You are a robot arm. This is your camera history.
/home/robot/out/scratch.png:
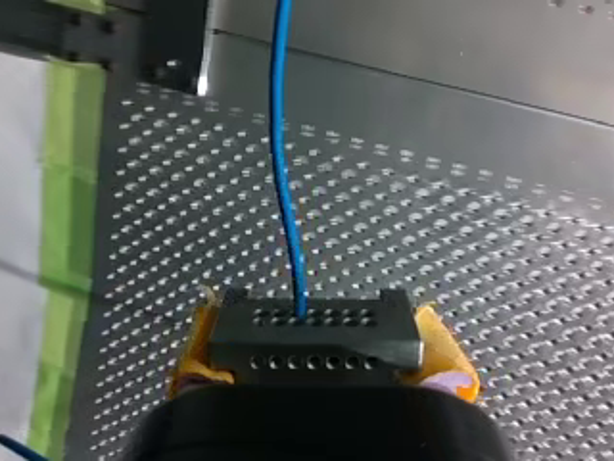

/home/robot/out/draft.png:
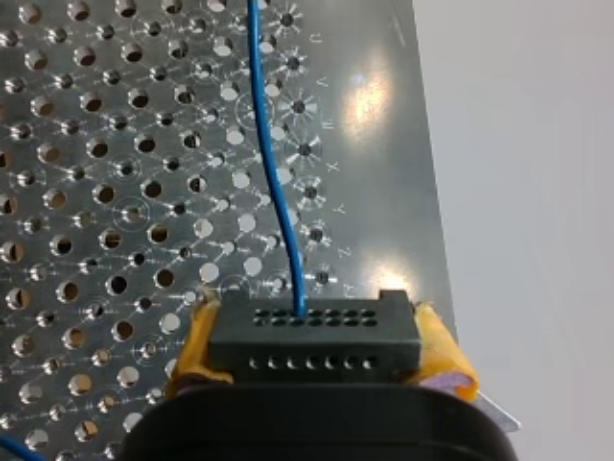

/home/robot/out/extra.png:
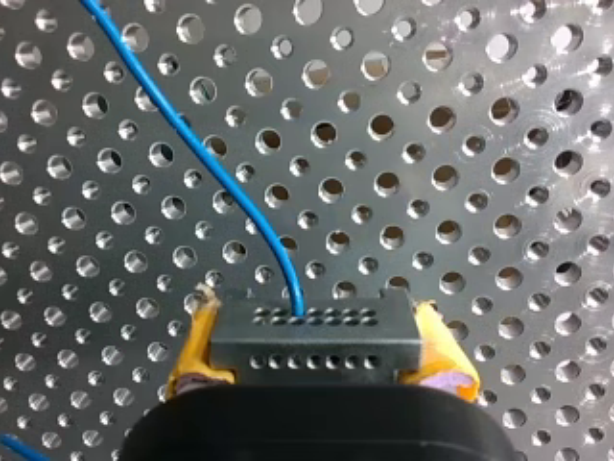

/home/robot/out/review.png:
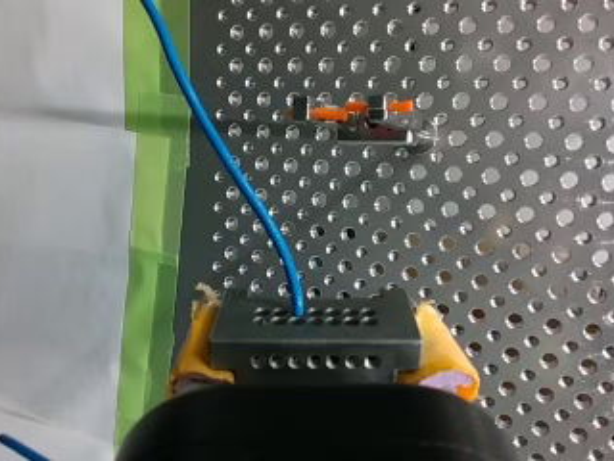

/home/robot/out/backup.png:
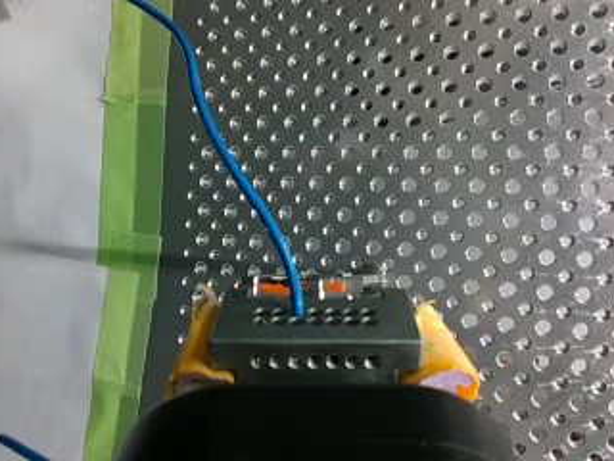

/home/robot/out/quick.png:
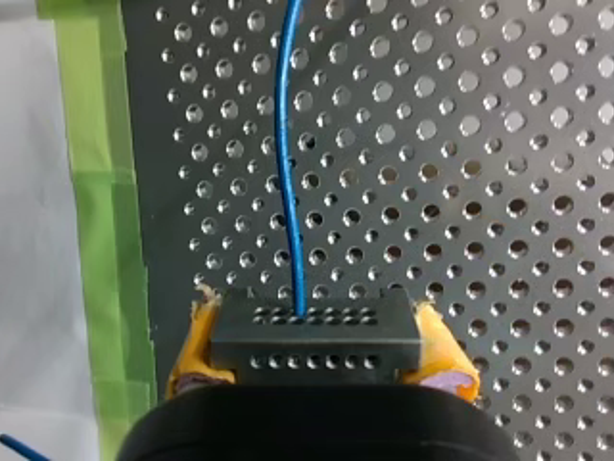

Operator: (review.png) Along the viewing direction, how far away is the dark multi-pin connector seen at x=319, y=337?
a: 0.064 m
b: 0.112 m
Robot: b: 0.112 m
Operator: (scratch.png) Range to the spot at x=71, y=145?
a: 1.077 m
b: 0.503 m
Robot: b: 0.503 m
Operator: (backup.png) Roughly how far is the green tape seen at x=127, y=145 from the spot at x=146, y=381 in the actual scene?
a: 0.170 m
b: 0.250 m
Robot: a: 0.170 m
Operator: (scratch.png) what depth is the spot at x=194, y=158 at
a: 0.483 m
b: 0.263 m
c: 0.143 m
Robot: a: 0.483 m
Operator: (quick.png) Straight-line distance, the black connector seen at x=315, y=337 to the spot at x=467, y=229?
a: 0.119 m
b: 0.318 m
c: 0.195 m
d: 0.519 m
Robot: c: 0.195 m
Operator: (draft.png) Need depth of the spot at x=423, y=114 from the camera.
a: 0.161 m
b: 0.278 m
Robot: b: 0.278 m
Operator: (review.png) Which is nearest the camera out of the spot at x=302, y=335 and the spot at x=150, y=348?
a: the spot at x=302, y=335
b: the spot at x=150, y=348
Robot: a: the spot at x=302, y=335
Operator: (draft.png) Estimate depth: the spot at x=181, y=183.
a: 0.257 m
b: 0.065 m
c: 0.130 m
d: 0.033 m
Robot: a: 0.257 m
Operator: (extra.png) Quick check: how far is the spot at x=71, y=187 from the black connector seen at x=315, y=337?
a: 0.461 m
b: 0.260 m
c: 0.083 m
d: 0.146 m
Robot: d: 0.146 m
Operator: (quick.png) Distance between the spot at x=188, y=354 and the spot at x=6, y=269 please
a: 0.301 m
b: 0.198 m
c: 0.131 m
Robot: a: 0.301 m
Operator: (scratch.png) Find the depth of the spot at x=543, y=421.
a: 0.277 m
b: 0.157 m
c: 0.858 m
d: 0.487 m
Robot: d: 0.487 m
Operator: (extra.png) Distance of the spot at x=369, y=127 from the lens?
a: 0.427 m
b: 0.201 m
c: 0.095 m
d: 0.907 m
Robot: b: 0.201 m
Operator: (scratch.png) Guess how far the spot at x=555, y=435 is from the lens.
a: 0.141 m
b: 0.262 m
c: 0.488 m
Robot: c: 0.488 m
